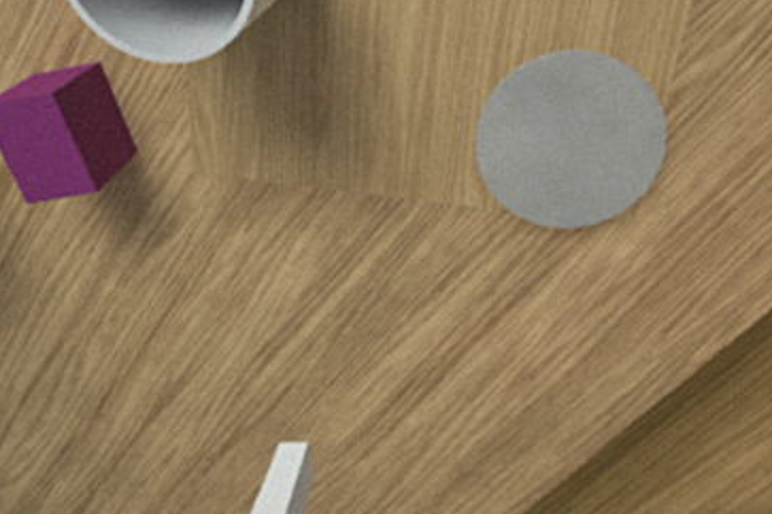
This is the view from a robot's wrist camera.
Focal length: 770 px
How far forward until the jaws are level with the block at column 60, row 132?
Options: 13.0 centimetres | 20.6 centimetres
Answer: 20.6 centimetres
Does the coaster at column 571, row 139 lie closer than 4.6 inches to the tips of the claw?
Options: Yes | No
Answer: No
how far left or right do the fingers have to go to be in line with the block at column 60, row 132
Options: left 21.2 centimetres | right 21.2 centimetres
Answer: left 21.2 centimetres
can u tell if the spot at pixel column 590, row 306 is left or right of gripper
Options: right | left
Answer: right
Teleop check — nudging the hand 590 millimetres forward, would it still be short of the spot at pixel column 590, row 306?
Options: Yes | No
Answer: No
